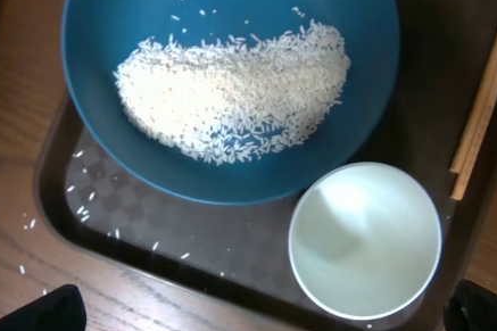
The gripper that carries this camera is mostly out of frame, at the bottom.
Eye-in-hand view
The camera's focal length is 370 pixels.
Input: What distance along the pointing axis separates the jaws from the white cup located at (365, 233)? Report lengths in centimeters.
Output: To be level with the white cup located at (365, 233), the gripper must still advance 14.9 cm.
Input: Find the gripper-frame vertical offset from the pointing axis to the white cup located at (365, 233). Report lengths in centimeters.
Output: The TCP, moving up or down in gripper coordinates to center on the white cup located at (365, 233), needs to go 7.0 cm down.
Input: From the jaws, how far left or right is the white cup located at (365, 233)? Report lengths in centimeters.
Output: The left-right offset of the white cup located at (365, 233) with respect to the end effector is 7.4 cm right.
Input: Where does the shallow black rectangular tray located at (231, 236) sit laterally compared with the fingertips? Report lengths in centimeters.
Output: The lateral move that lines the hand up with the shallow black rectangular tray located at (231, 236) is 2.1 cm left.
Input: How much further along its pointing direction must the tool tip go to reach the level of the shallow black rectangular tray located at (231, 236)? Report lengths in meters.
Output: For the fingertips to be even with the shallow black rectangular tray located at (231, 236), the arm must advance 0.152 m.
